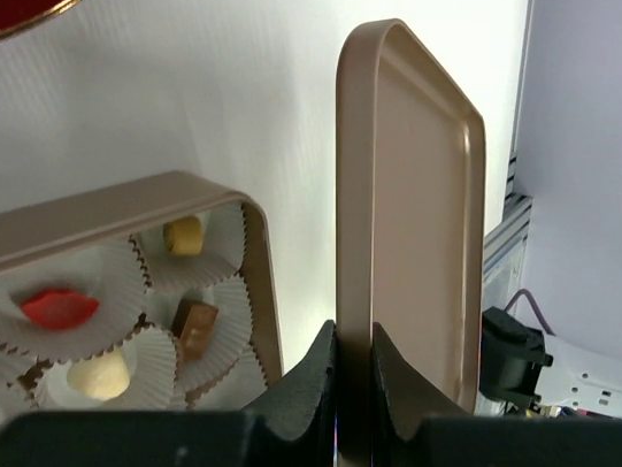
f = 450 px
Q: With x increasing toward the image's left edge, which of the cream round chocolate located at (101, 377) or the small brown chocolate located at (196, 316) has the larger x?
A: the cream round chocolate
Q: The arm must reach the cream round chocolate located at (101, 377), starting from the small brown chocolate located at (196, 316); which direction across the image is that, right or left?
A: left
